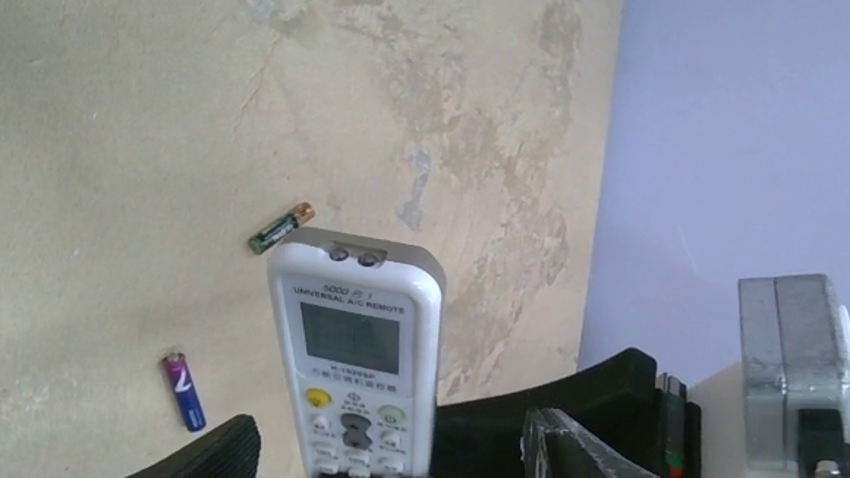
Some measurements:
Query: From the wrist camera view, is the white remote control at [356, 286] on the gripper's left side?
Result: Yes
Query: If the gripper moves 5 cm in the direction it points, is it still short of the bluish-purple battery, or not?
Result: Yes
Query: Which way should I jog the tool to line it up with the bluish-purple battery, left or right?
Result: Left
